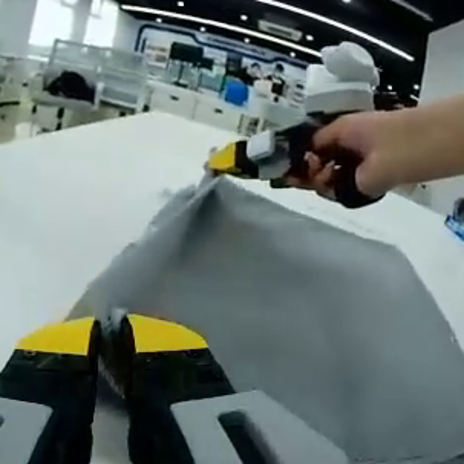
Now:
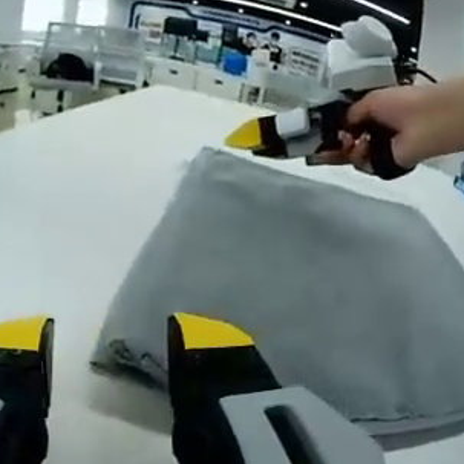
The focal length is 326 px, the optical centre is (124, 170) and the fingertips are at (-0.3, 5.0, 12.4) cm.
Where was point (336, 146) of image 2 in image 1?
[302, 171]
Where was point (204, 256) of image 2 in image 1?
[171, 278]
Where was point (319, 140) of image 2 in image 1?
[287, 164]
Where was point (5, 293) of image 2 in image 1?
out of view
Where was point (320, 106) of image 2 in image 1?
[287, 129]
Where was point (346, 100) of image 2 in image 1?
[314, 123]
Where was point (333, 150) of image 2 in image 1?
[298, 175]
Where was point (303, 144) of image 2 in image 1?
[272, 168]
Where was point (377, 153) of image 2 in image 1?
[342, 181]
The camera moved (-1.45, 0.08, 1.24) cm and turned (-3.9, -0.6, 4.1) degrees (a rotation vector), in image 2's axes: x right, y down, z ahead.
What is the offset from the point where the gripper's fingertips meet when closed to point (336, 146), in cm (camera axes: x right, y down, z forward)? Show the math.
In image 1: (302, 171)
Lens distortion: too large to triangulate
Depth: about 24.8 cm
Right of the camera: about 19.1 cm
Down from the camera: about -2.2 cm
Offset = (right, down, depth) - fingertips = (19.1, -2.2, 24.8) - (-0.3, 5.0, 12.4) = (19.4, -7.2, 12.4) cm
Between the fingers? no
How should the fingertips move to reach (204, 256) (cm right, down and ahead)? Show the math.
In image 1: (171, 278)
Lens distortion: small
With the camera's turn undone = (171, 278) rotated by (3.9, 0.6, -4.1) degrees = (180, 250)
Disparity in x = 180 - 204 = -24 px
Pixels from centre = 180 - 124 = 56 px
Depth = (focal length * move right - pixels from centre * move ahead) / disparity = (326 * (-1.45) - 56 * 1.24) / (-24) = (-472.7 - 69.44) / (-24) = -542.14 / (-24) = 22.6 cm
Right of the camera: about 5.8 cm
Down from the camera: about 6.3 cm
Offset = (right, down, depth) - fingertips = (5.8, 6.3, 22.6) - (-0.3, 5.0, 12.4) = (6.1, 1.3, 10.2) cm
Between the fingers? no
